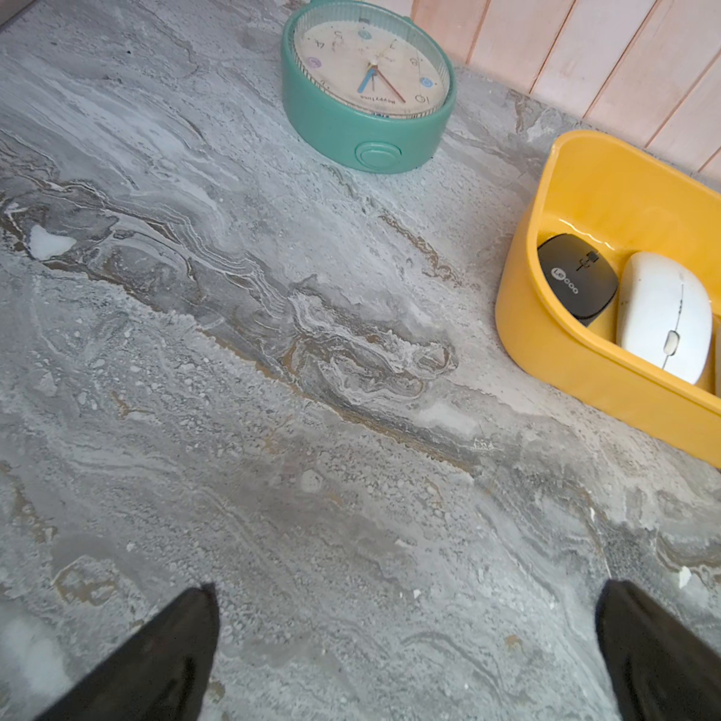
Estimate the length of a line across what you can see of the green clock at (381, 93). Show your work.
Physical size: about 11.3 cm
Edge pixels: (281, 53), (447, 120)
Size in pixels = sqrt((447 - 281)^2 + (120 - 53)^2) = 179 px
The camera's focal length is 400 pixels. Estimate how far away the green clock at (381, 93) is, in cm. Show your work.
Distance from the camera = focal length * physical size / size in pixels = 400 * 11.3 / 179 = 25.3 cm
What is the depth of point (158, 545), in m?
0.169
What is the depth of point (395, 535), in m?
0.195
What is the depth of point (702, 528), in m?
0.241
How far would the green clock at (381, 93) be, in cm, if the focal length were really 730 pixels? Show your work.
Distance from the camera = focal length * physical size / size in pixels = 730 * 11.3 / 179 = 46.1 cm
